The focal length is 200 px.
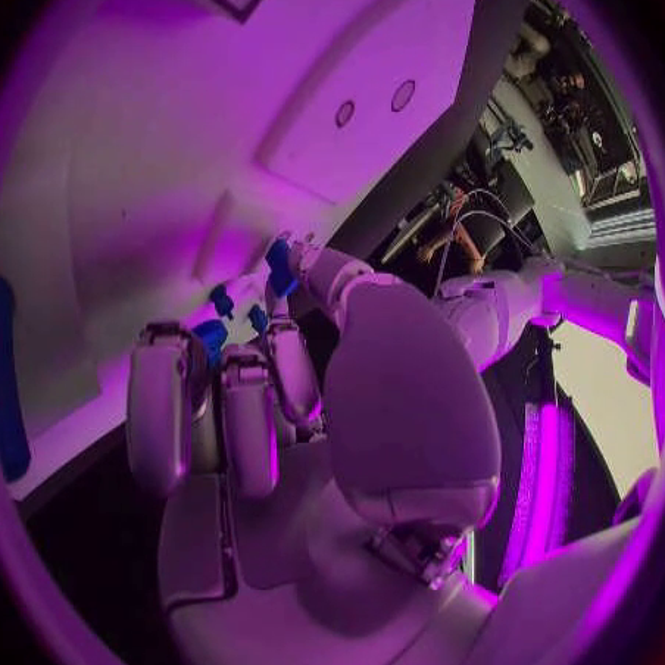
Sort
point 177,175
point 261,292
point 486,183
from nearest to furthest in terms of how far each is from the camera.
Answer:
point 177,175
point 261,292
point 486,183

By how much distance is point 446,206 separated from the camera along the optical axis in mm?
1061

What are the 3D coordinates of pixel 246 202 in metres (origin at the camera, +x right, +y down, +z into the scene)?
(-0.044, -0.053, 0.087)

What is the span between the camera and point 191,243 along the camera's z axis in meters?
0.08

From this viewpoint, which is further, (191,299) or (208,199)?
(191,299)

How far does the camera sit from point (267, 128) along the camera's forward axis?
0.212ft

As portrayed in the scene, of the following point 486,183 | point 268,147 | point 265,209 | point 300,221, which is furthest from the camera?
point 486,183

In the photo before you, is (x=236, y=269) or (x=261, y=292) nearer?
(x=236, y=269)

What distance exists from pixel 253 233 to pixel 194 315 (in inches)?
2.92

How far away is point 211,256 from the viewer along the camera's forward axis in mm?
93

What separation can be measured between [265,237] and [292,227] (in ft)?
0.08

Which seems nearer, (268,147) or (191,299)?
(268,147)

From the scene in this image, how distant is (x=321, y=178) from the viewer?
11.3 centimetres

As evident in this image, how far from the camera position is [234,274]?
0.12 metres

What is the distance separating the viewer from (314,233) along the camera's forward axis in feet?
0.57

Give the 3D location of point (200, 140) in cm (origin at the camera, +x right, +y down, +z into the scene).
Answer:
(-4.7, -5.5, 4.8)

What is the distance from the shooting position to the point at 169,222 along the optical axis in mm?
62

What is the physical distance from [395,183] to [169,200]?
26.0cm

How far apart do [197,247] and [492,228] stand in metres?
1.54

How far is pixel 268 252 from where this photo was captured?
133mm

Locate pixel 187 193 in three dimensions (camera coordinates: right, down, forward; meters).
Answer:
(-0.059, -0.045, 0.060)

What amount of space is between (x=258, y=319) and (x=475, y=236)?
1.45 meters

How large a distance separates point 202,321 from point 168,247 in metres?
0.09
